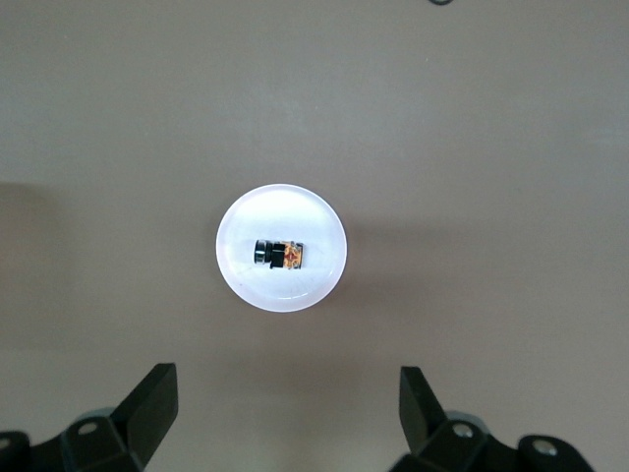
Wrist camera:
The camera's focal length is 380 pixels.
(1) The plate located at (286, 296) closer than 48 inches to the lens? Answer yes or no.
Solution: Yes
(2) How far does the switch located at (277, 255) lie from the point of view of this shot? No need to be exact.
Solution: The depth is 53 centimeters.
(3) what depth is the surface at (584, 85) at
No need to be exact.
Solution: 51 centimeters, roughly.
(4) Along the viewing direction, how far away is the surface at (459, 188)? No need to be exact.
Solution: Estimated at 54 centimeters.
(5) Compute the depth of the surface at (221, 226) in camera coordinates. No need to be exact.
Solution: I'd say 53 centimeters.
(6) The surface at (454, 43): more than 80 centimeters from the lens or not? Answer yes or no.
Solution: No
